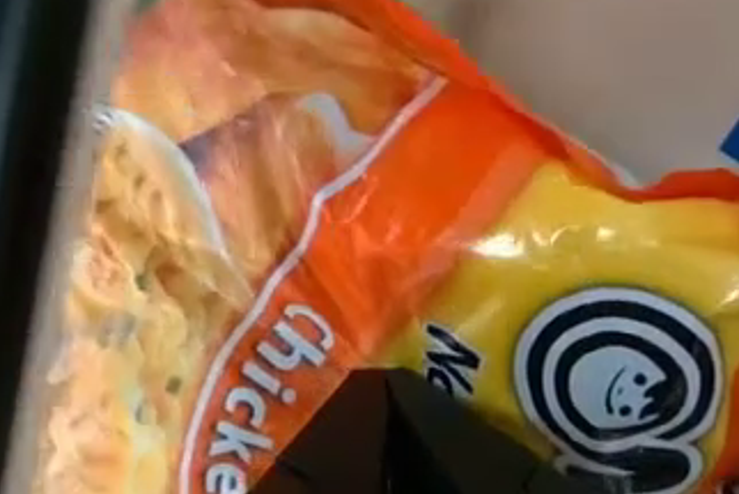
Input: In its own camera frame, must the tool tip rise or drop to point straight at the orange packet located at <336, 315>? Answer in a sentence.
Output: The gripper, to aim squarely at the orange packet located at <336, 315>, must move in the image up.
